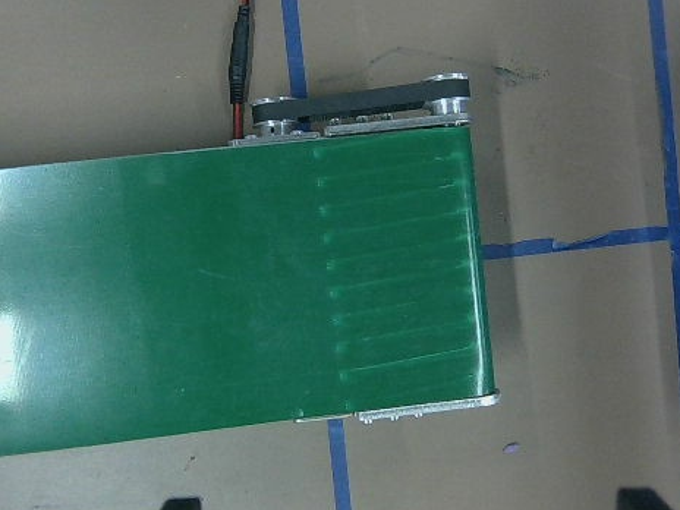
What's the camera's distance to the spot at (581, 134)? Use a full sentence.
The distance between the lens and the spot at (581, 134) is 43.3 cm.
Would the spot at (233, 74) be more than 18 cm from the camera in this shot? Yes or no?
yes
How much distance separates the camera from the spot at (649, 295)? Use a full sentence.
Seen from the camera, the spot at (649, 295) lies at a depth of 44.1 cm.
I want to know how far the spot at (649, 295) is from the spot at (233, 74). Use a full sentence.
The straight-line distance between the spot at (649, 295) and the spot at (233, 74) is 30.2 cm.
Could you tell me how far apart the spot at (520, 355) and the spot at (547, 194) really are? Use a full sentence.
The segment joining the spot at (520, 355) and the spot at (547, 194) has a length of 10.6 cm.
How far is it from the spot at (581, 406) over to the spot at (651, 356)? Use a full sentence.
From the spot at (581, 406) to the spot at (651, 356) it is 5.7 cm.
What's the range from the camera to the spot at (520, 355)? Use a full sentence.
The picture puts the spot at (520, 355) at a depth of 43.8 cm.
